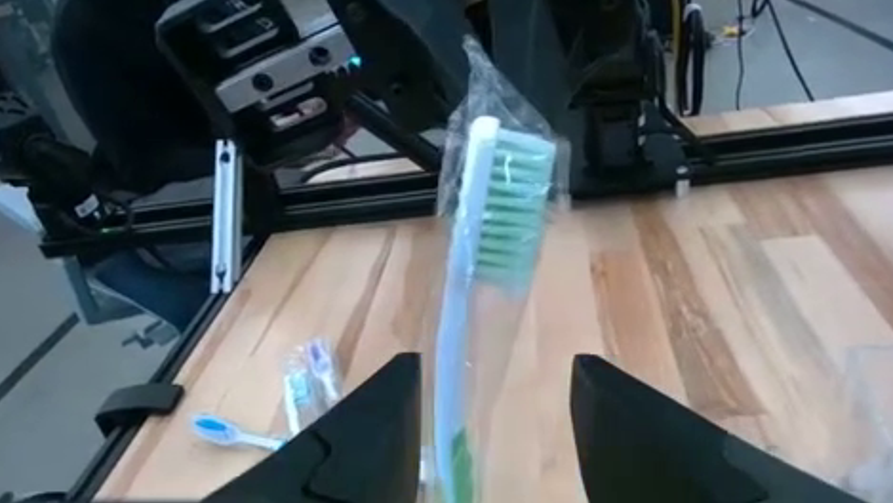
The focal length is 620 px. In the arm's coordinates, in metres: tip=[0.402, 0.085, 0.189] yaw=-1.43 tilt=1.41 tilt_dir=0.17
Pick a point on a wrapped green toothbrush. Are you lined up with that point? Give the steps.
Wrapped green toothbrush: pixel (473, 271)
Where the gripper would land, going straight down: below the picture
Gap right in the picture ≈ -0.002 m
Gap up in the picture ≈ 0.016 m
Picture right, in the arm's axes = (cos(yaw), sin(yaw)) = (cos(-1.43), sin(-1.43)) = (0.140, -0.990)
Picture up, in the arm's axes = (-sin(yaw), cos(yaw)) = (0.990, 0.140)
Move = gap right × picture right + gap up × picture up = -0.002 × (0.140, -0.990) + 0.016 × (0.990, 0.140) = (0.016, 0.004) m
Target = tip + move = (0.402, 0.085) + (0.016, 0.004) = (0.418, 0.089) m
Distance to move = √(0.016² + 0.004²) = 0.016 m
Lined up (within 0.02 m)? 0.016 < 0.02, so yes
